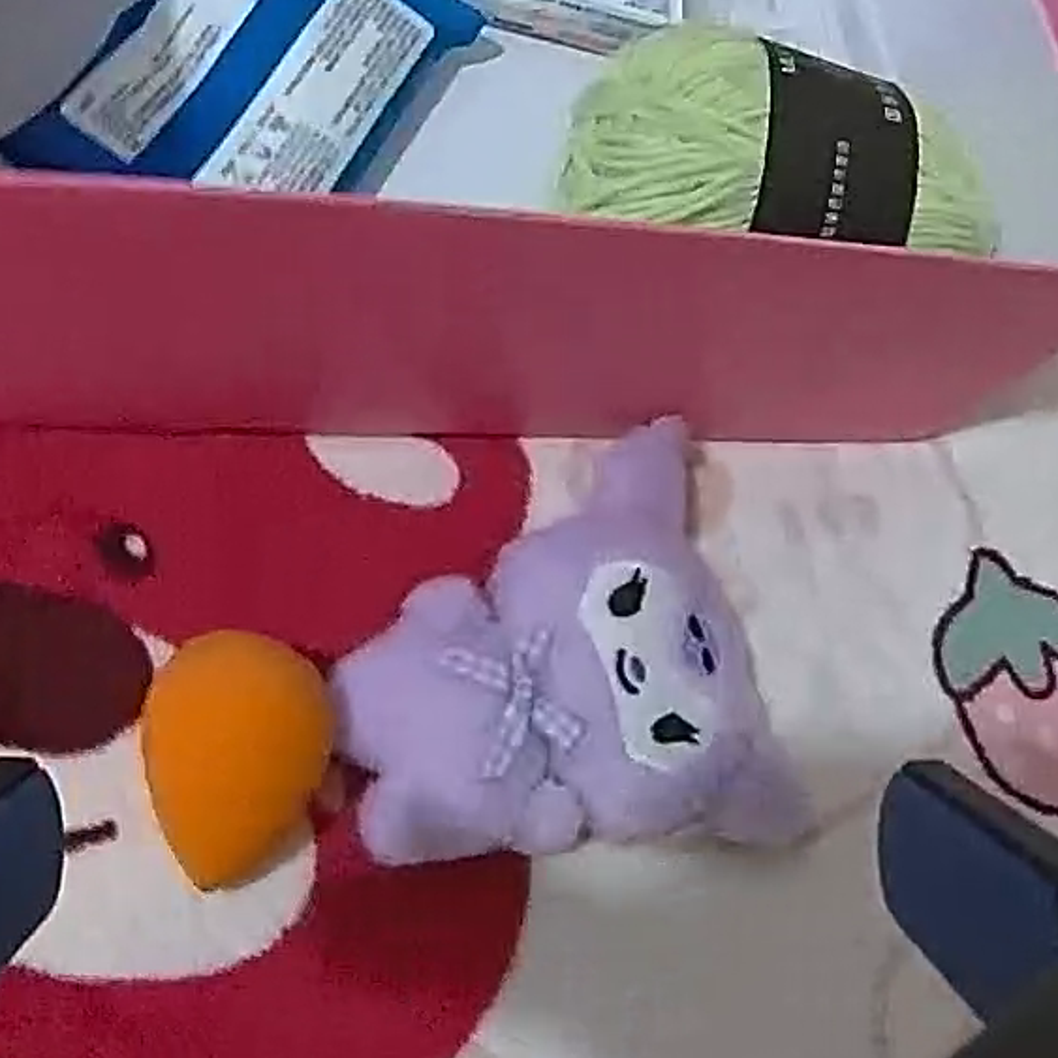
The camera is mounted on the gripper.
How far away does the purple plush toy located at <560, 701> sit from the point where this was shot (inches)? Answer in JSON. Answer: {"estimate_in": 11.8}
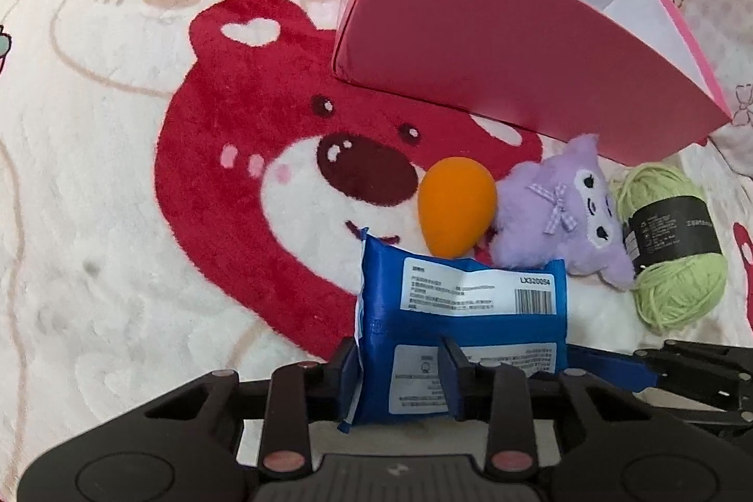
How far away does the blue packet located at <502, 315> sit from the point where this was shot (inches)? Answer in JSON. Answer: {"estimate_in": 6.8}
